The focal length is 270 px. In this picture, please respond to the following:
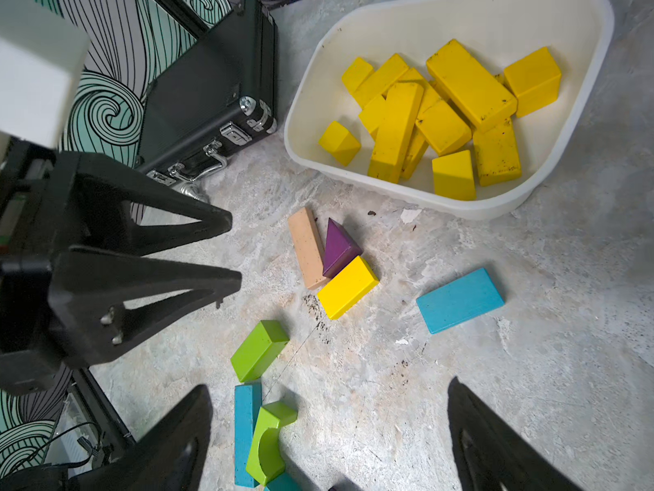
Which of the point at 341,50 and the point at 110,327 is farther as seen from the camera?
the point at 341,50

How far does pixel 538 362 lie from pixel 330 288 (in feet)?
0.570

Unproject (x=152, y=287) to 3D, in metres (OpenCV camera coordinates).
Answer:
(-0.079, 0.018, 0.123)

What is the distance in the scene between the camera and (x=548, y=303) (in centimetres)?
20.8

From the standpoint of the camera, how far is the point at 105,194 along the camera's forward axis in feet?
0.473

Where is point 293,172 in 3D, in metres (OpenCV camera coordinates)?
(-0.045, -0.093, 0.371)

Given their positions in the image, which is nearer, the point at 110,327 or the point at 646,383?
the point at 110,327

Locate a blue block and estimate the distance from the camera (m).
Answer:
(459, 299), 0.224 m

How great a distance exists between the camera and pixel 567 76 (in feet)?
0.704

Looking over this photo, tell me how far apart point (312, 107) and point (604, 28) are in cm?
23.8

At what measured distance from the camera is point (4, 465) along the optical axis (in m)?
0.527

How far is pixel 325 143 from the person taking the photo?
309 millimetres

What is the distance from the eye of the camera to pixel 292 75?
41.7cm

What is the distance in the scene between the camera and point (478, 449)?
0.253 feet

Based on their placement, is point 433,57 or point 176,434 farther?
point 433,57

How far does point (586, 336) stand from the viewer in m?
0.194

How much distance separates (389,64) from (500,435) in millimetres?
311

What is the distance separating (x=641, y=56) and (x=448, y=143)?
0.478 feet
